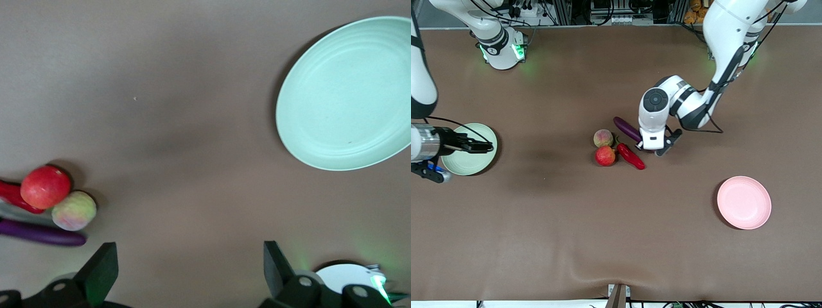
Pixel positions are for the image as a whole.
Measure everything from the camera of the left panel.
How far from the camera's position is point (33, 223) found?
0.569 meters

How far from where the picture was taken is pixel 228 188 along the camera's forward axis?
47.9cm

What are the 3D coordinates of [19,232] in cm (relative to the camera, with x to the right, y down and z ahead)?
(-42.1, 17.4, 55.1)

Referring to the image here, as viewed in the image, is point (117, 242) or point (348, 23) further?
point (117, 242)

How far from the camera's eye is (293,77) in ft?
1.136

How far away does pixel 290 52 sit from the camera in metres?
0.342

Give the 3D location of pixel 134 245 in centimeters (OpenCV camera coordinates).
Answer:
(-17.2, 21.9, 59.5)

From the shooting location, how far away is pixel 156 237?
1.880 ft

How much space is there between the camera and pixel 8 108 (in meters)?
0.419

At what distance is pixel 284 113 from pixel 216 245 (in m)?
0.349

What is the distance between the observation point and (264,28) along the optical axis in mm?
329

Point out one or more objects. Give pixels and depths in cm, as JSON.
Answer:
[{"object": "red apple", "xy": [45, 187], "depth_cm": 43.6}, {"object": "pale green plate", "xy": [347, 96], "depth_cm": 36.4}]

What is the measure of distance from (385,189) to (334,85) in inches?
9.46

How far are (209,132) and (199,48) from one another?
13.2 centimetres

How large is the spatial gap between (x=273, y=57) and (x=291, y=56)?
25 millimetres

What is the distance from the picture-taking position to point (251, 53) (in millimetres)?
346

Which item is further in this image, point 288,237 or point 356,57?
point 288,237

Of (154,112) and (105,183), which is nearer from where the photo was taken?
(154,112)
